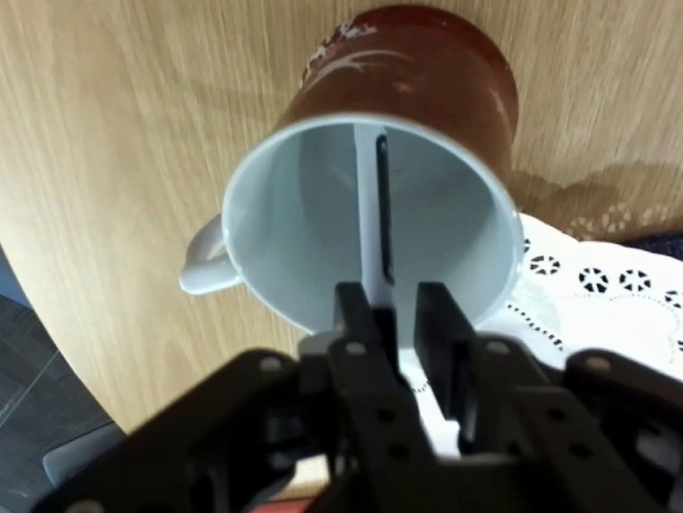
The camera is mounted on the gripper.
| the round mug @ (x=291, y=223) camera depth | 23 centimeters |
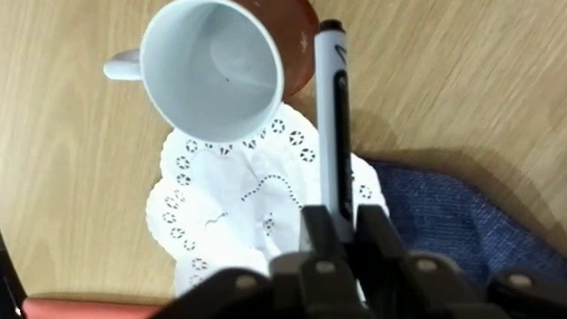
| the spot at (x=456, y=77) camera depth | 38 centimeters |
